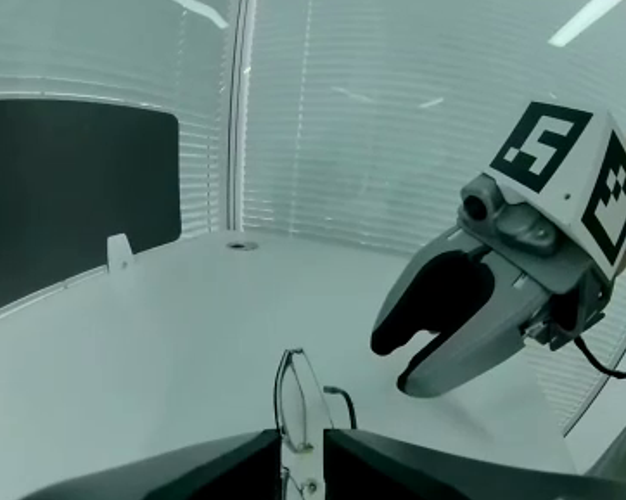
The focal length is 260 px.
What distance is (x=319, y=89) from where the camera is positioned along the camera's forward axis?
60.4cm

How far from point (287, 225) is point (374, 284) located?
35.0cm

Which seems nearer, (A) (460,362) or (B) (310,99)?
(A) (460,362)

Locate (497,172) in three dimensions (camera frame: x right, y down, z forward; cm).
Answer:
(11.2, -5.2, 14.5)

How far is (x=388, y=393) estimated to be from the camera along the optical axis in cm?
18.7

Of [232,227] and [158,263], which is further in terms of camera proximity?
[232,227]

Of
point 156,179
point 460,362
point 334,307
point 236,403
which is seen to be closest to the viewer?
point 460,362

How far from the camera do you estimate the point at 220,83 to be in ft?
1.97

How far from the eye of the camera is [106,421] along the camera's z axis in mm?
121

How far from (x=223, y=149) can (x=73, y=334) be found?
22.83 inches

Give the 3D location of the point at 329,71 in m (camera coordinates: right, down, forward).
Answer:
(0.041, -0.426, 0.587)

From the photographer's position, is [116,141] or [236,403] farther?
[116,141]

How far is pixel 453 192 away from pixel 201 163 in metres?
0.58

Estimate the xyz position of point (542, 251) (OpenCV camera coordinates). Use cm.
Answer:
(12.0, -0.5, 11.5)

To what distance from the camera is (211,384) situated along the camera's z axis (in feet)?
0.57

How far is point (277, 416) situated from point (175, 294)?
0.22m

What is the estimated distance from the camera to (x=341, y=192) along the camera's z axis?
64.0 centimetres

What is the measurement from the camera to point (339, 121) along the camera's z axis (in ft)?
2.00

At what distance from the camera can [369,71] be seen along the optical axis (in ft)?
1.84

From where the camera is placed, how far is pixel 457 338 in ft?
0.42

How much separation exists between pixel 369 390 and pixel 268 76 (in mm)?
727

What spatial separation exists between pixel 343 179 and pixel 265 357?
50.8 cm

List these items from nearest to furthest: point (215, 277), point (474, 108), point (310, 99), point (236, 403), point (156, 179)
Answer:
point (236, 403) → point (215, 277) → point (156, 179) → point (474, 108) → point (310, 99)
